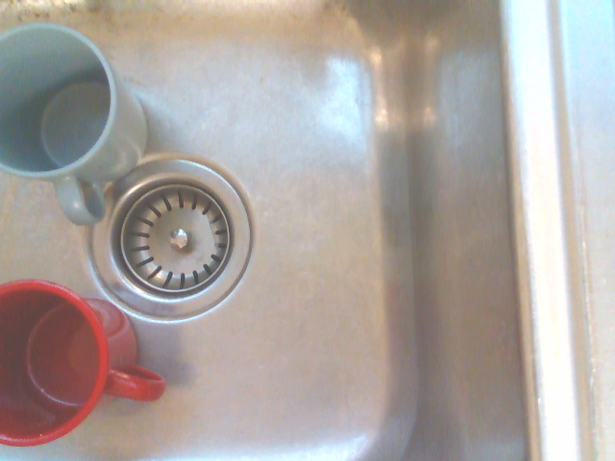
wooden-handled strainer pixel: Not in frame
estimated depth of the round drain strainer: 16 inches
